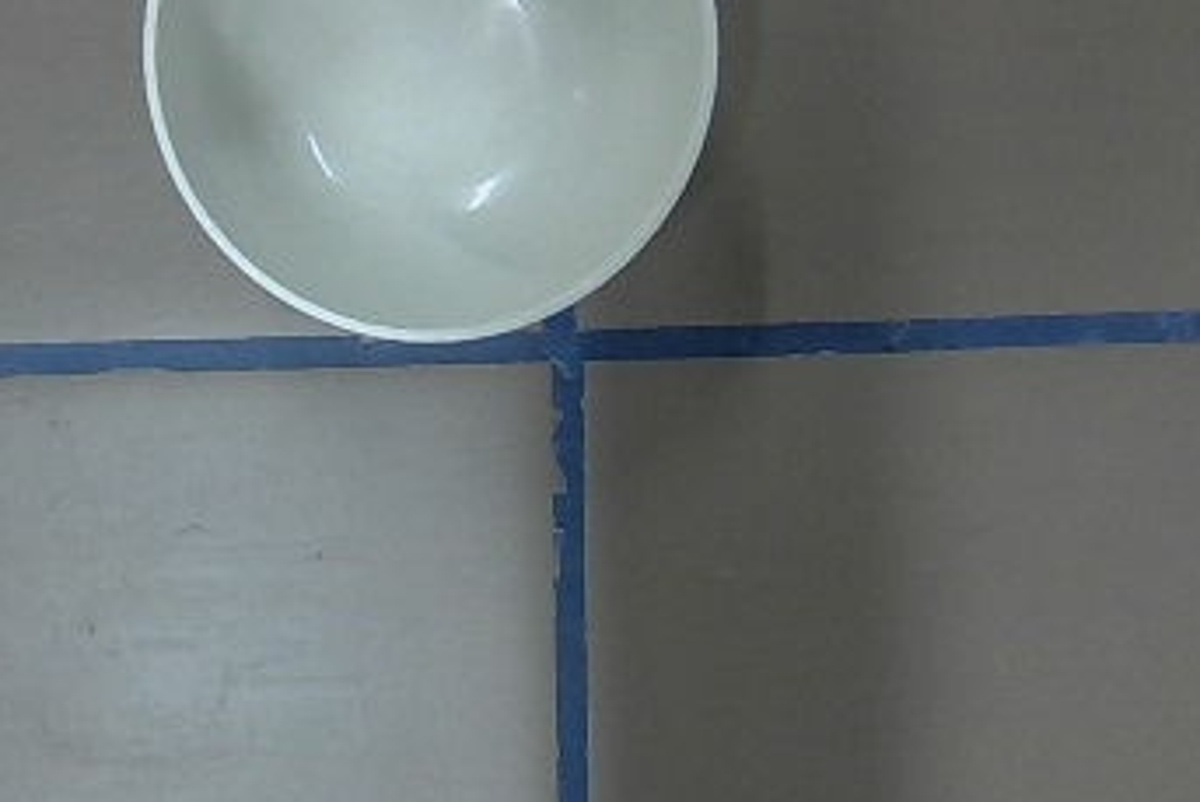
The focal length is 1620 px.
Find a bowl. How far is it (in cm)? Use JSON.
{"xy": [432, 40], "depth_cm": 49.1}
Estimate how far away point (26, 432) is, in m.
0.50
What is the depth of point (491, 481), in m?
0.51
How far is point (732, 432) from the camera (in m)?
0.51
